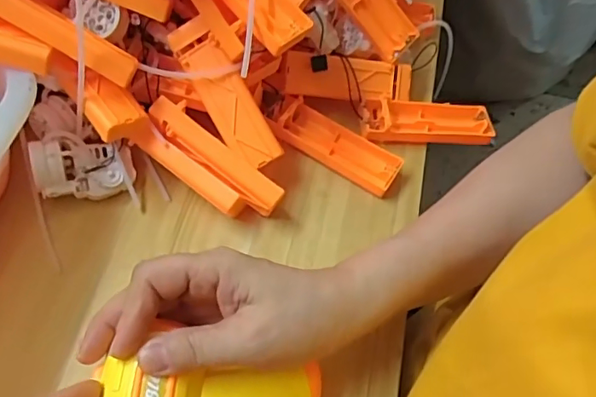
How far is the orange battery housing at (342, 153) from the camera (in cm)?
41.3
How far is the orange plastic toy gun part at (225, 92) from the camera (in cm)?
36.4
